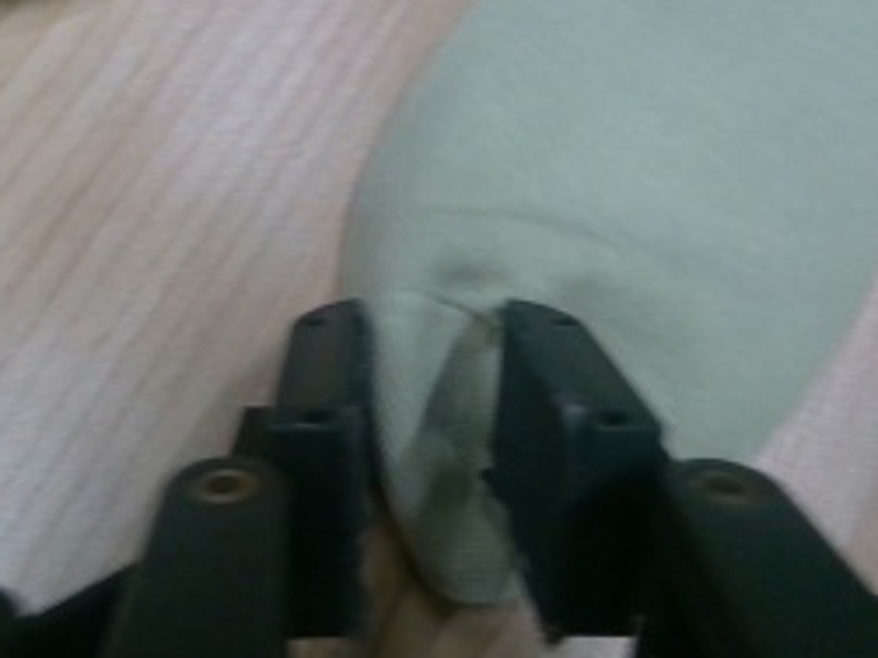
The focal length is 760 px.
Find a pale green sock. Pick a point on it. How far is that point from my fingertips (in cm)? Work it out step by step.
Where the fingertips would meet: at (425, 394), depth ≈ 11.4 cm
Pale green sock: at (683, 103), depth ≈ 12.4 cm
Forward = object depth - fingertip depth = 12.4 - 11.4 = 1.0 cm
Right of the fingertips ≈ 4.3 cm
Down from the fingertips ≈ -4.7 cm
Distance = √(forward² + right² + down²) = √(1.0² + 4.3² + (-4.7)²) = 6.4 cm
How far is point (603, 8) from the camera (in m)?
0.129
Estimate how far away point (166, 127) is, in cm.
12.3
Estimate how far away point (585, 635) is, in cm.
7.8
